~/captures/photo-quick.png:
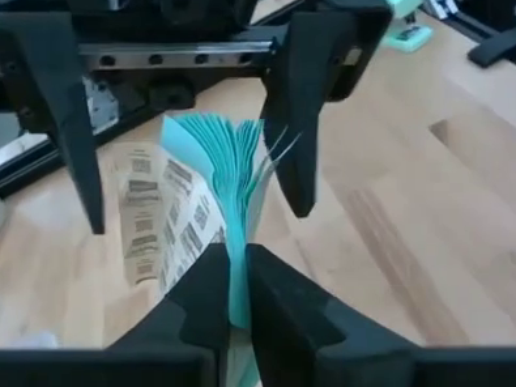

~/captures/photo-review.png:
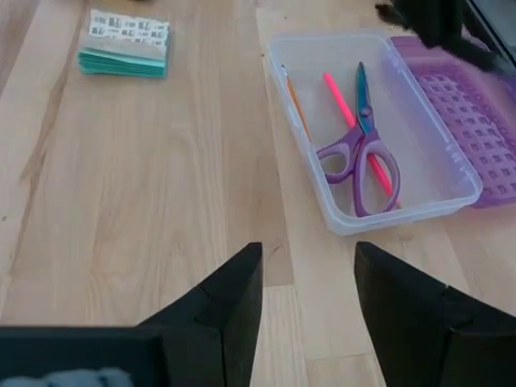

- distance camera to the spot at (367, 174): 306 millimeters
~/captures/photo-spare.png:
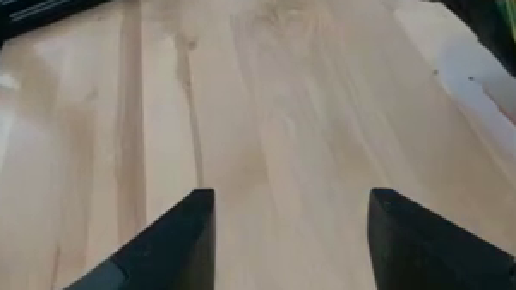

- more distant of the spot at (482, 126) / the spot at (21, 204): the spot at (21, 204)
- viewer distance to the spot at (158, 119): 472 millimeters
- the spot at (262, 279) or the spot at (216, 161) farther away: the spot at (216, 161)
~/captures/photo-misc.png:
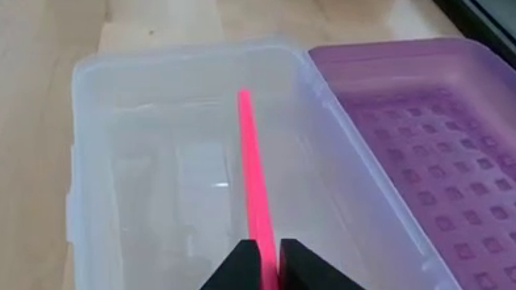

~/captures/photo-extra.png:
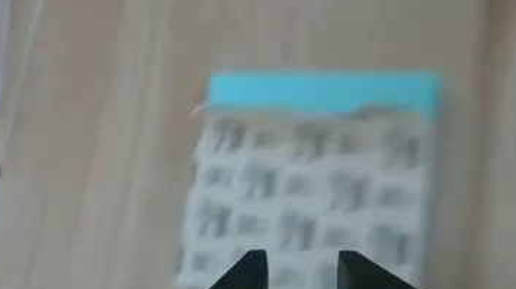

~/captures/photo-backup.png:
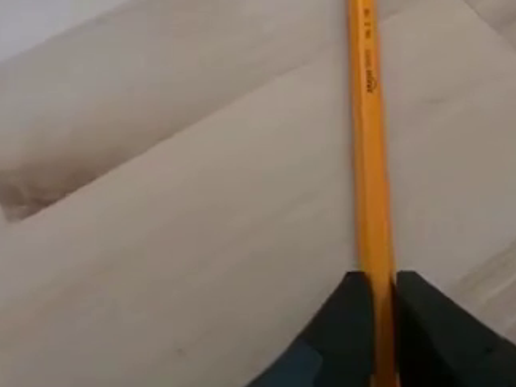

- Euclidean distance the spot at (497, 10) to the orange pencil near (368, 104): 49 millimeters
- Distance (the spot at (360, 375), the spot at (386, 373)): 38 millimeters
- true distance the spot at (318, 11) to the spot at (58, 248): 86 millimeters
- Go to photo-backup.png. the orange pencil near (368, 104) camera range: 117 millimeters
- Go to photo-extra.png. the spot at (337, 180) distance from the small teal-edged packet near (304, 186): 10 millimeters
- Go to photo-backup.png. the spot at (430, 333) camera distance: 73 millimeters
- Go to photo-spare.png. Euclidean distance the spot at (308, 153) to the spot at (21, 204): 238 millimeters
